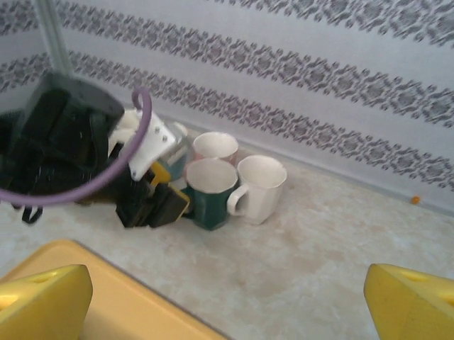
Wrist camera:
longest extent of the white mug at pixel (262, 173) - 12.1 centimeters
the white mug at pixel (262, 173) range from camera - 50.4 centimeters
